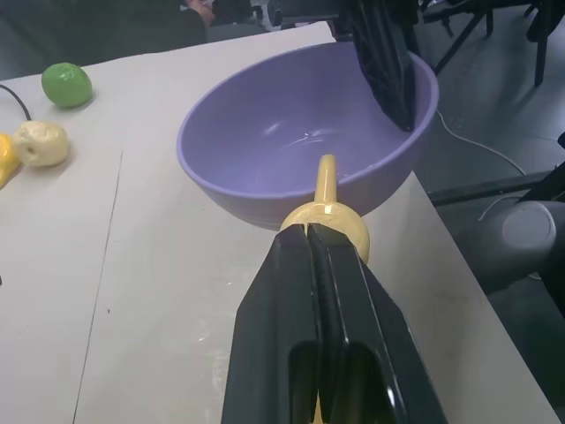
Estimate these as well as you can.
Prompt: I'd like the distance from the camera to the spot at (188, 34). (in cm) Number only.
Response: 93.1

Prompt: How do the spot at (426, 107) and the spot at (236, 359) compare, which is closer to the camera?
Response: spot at (236, 359)

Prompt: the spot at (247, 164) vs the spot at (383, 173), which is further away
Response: spot at (247, 164)

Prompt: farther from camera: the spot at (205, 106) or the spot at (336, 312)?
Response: spot at (205, 106)

